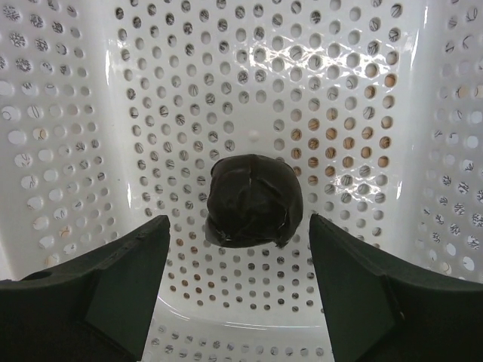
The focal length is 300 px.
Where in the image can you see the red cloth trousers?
This photo doesn't show any red cloth trousers.

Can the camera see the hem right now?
Nope.

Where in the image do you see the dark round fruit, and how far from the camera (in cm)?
column 253, row 200, 14.9 centimeters

